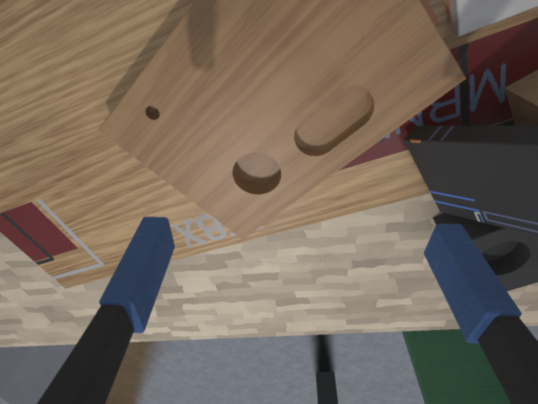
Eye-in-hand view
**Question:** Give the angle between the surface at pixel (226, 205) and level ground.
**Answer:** 0°.

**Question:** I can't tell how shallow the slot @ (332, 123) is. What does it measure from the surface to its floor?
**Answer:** 0.006 m.

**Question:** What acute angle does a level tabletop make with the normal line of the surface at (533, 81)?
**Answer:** 0°.

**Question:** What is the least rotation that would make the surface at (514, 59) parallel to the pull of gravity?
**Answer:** 90°.

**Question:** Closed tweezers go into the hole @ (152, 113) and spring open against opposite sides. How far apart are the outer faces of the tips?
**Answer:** 0.008 m.

